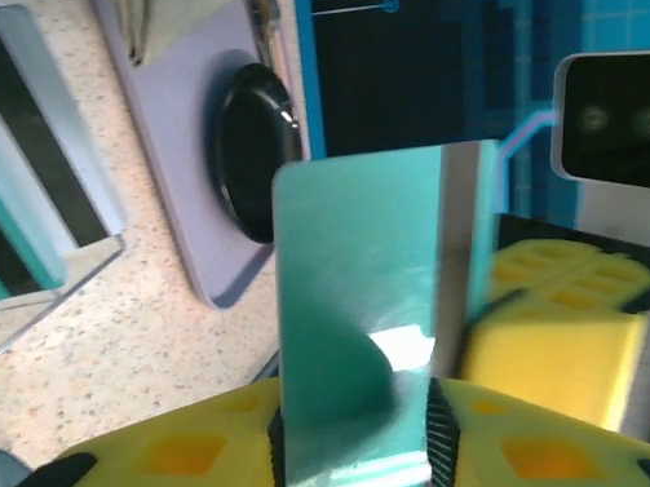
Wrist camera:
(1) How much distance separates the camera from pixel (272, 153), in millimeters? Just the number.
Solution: 450
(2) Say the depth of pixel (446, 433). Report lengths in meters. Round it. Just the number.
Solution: 0.08
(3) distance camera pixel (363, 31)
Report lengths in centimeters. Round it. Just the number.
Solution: 58
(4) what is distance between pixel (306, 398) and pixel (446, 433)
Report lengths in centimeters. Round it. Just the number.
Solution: 2
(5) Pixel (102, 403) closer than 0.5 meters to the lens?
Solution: Yes
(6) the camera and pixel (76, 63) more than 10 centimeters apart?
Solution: Yes
